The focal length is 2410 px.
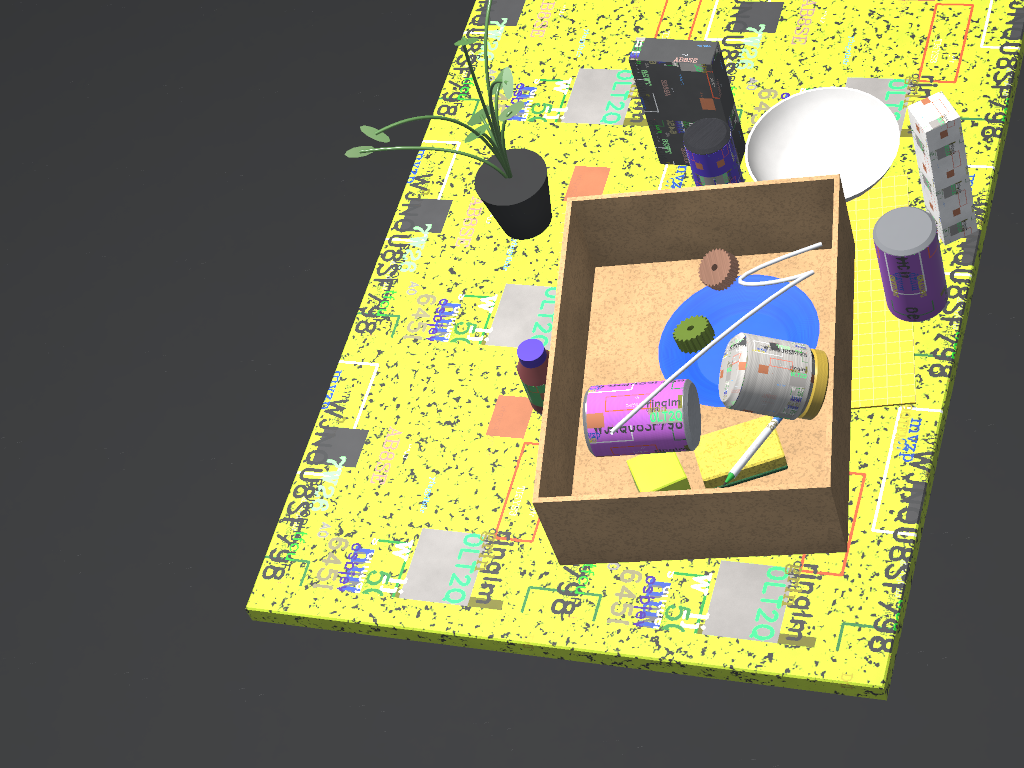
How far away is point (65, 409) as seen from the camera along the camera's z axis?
13.174 ft

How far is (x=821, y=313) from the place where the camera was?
2613 millimetres

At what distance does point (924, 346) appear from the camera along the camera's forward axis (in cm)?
256.0

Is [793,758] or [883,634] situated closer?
[883,634]

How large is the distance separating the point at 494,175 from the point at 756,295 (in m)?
0.35

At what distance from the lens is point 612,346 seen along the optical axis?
8.721 ft

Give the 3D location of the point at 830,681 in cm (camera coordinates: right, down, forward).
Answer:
(31.2, 29.1, 235.4)

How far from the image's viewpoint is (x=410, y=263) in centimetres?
281.4

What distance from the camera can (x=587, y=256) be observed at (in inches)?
106.18

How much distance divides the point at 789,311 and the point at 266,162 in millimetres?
1831

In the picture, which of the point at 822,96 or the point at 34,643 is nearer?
the point at 822,96

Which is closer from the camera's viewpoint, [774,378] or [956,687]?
[774,378]

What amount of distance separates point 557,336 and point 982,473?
1162 millimetres

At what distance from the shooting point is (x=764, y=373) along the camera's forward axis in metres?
2.39

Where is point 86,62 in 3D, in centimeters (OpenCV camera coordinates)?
(-79.9, -60.4, 451.8)

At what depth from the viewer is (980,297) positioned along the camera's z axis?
3.68m

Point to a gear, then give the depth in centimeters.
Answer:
(718,269), 261.1 centimeters

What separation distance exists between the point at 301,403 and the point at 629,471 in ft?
4.66
